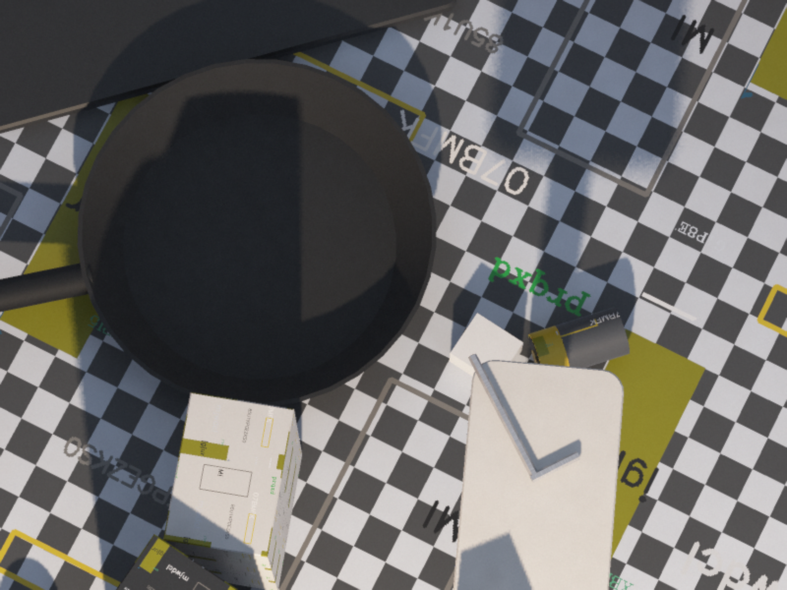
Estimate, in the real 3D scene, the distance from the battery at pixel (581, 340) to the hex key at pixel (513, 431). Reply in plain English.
The distance separating the battery at pixel (581, 340) and the hex key at pixel (513, 431) is roughly 0.25 m.
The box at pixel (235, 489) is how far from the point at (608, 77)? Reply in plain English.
Straight-line distance, the point at (608, 77) to the box at pixel (235, 489): 0.43 m.
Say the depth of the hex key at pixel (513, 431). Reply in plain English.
The hex key at pixel (513, 431) is at a depth of 1.75 m.
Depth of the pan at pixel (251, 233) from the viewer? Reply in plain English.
The depth of the pan at pixel (251, 233) is 2.04 m.
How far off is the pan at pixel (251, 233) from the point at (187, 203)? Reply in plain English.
Going straight from the point at (187, 203) to the pan at pixel (251, 233) covers 0.05 m.
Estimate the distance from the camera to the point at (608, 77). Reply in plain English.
The distance between the lens and the point at (608, 77) is 2.06 m.
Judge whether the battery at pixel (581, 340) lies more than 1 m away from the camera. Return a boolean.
true
